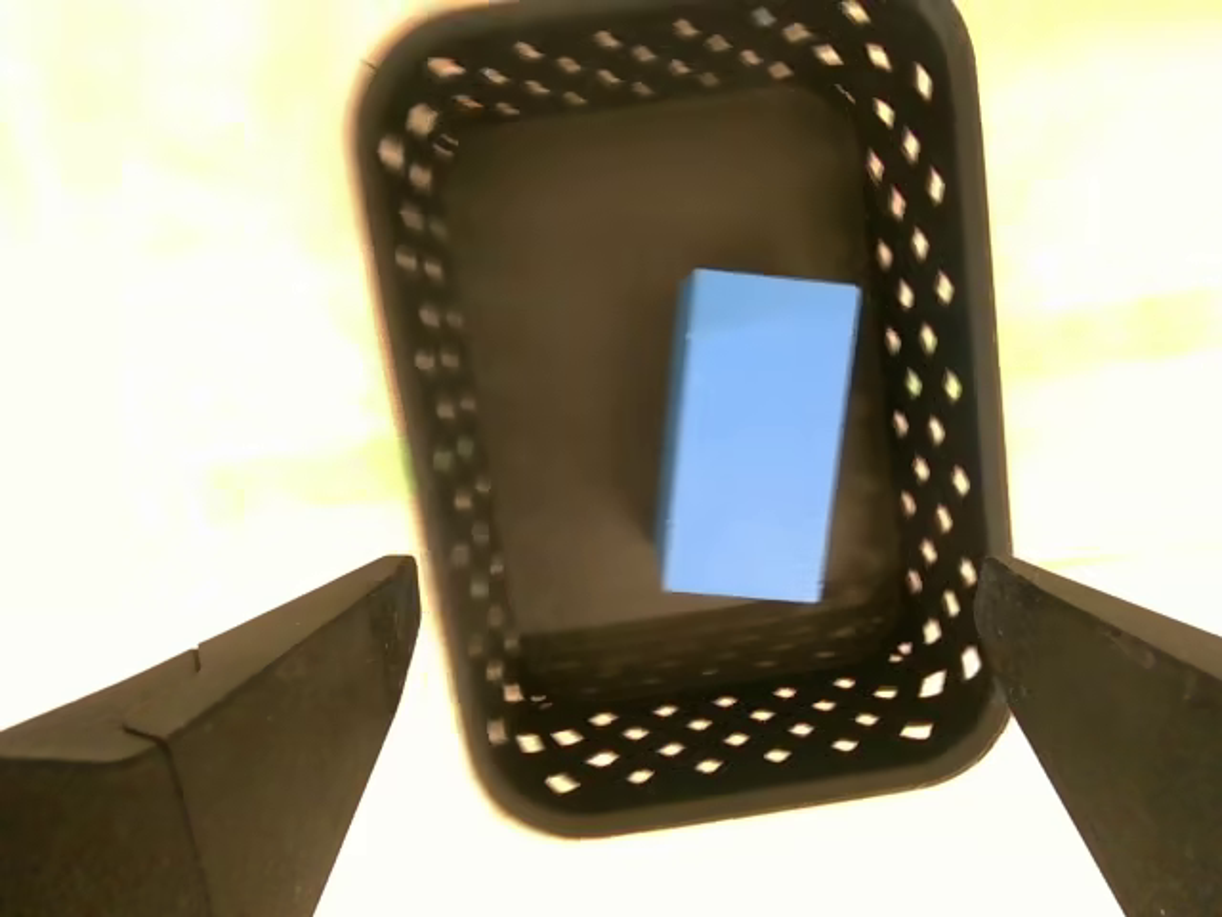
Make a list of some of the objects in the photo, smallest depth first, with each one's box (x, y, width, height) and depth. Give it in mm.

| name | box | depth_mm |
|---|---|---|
| blue rectangular block | [657, 269, 202, 333] | 182 |
| black plastic basket | [357, 0, 651, 835] | 214 |

